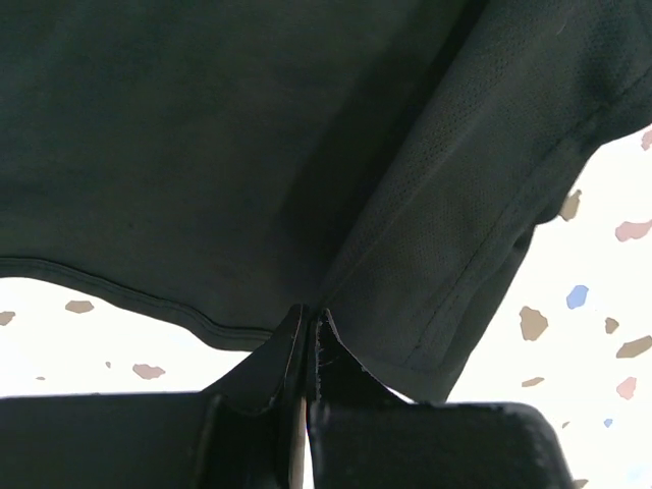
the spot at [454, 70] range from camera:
14.0 cm
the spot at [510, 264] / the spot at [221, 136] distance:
13.7 cm
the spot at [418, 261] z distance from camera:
16.9 cm
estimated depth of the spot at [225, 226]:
17.2 cm
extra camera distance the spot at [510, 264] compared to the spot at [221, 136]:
2.8 cm
